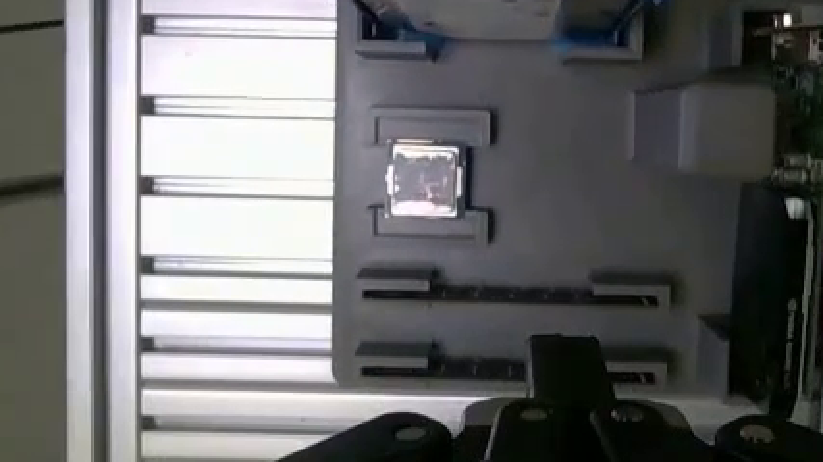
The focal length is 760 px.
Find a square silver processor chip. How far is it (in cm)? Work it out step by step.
Location: (424, 172)
Edges: (386, 179), (461, 179)
Span in pixels = 461 - 386 = 75 px
Actual span ≈ 3.5 cm
Distance from the camera = focal length × actual span / span in pixels = 760 × 3.5 / 75 = 35.5 cm
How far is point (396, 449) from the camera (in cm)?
10.4
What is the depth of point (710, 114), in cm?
22.8
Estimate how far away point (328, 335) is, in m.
0.374
